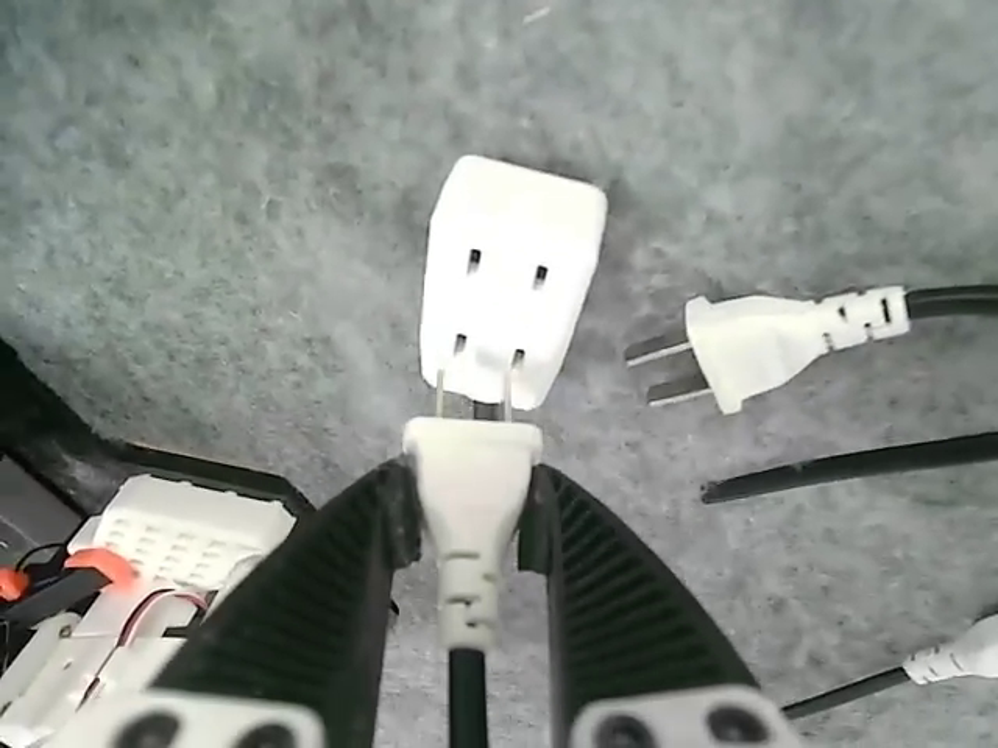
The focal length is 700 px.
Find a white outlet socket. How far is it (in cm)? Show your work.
Pixel: (515, 279)
Endpoints: (424, 265), (582, 304)
Apparent size = sqrt((582 - 424)^2 + (304 - 265)^2) = 163 px
Real size ≈ 3.2 cm
Depth = focal length * real size / apparent size = 700 * 3.2 / 163 = 13.7 cm
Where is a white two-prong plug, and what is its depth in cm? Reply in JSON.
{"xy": [473, 449], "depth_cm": 13.2}
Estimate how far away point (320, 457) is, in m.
0.206
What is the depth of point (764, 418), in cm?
16.9
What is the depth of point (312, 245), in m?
0.162
